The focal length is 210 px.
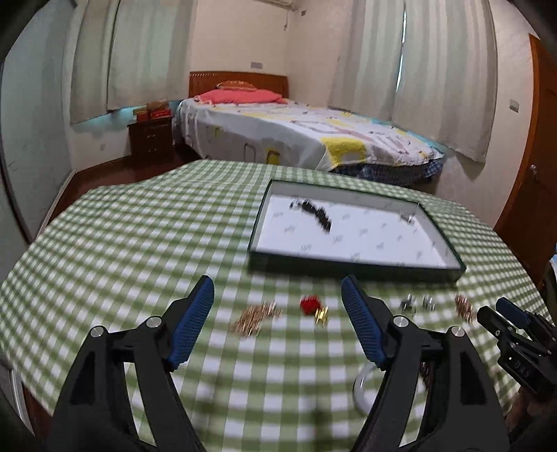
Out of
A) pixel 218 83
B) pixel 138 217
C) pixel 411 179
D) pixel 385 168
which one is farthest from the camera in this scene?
pixel 218 83

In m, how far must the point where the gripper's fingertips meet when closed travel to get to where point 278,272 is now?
0.13

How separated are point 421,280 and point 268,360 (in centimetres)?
23.2

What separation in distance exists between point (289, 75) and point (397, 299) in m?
3.11

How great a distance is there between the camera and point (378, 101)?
1.56 m

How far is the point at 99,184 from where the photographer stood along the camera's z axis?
1467 millimetres

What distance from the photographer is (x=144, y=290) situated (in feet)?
0.68

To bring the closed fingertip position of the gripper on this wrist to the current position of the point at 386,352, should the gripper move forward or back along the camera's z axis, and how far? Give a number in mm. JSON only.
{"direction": "back", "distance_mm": 70}

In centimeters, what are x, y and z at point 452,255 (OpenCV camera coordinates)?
(29.2, 5.2, 27.0)

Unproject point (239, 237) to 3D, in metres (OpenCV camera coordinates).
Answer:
(-0.056, 0.019, 0.309)

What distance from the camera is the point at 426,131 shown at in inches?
51.53

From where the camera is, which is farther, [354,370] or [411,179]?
[411,179]

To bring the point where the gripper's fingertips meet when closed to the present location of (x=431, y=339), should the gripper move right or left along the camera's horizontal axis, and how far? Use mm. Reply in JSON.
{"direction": "right", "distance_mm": 64}

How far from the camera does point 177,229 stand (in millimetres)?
309

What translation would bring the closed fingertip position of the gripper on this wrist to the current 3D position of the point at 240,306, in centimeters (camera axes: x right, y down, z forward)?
(-4.0, 5.2, 8.3)

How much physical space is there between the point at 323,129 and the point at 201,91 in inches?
76.13

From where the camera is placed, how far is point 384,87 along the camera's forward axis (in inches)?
57.14

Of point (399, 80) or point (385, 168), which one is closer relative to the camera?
point (385, 168)

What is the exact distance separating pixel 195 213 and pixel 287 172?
307mm

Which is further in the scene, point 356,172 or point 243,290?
point 356,172

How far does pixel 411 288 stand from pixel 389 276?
45mm

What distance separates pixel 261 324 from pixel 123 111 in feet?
8.09

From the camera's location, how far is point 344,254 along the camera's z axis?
11.67 inches

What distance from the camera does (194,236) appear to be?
11.77 inches

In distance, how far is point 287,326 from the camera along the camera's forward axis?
0.20m

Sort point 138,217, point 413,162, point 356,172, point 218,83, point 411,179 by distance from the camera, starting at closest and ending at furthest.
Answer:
1. point 138,217
2. point 356,172
3. point 413,162
4. point 411,179
5. point 218,83

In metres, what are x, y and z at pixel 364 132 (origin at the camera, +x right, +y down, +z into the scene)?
(0.443, -0.472, 0.972)
